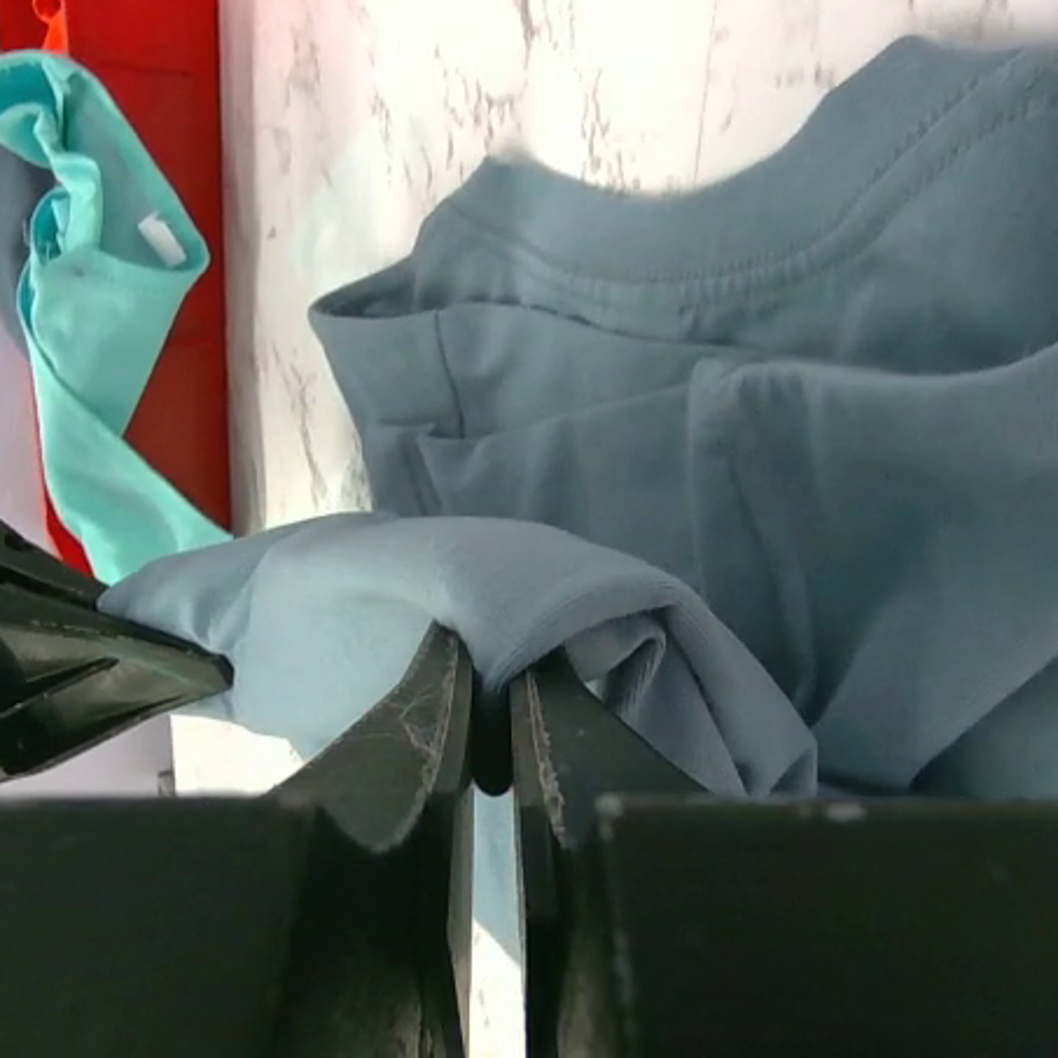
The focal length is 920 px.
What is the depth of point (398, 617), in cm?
17.1
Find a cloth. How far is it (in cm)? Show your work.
Position in the image: (120, 253)
Opposite edges: (25, 325), (187, 288)
Size in pixels = sqrt((187 - 25)**2 + (325 - 288)**2) = 166 px
Physical size ~ 8.4 cm
Distance = focal length * physical size / size in pixels = 920 * 8.4 / 166 = 46.6 cm
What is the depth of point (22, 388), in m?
0.730
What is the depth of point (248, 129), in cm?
46.3
